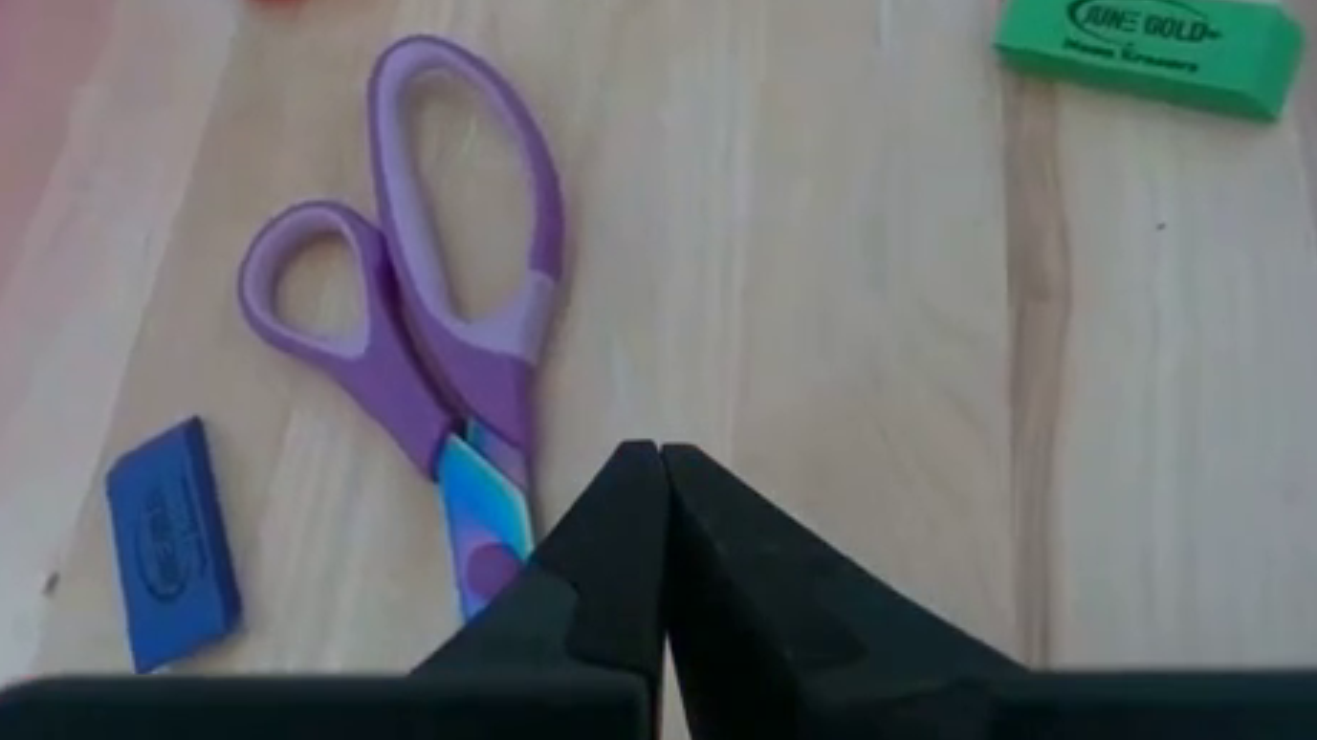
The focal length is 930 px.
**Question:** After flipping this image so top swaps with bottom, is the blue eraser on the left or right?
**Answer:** left

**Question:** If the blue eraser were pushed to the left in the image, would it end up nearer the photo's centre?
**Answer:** no

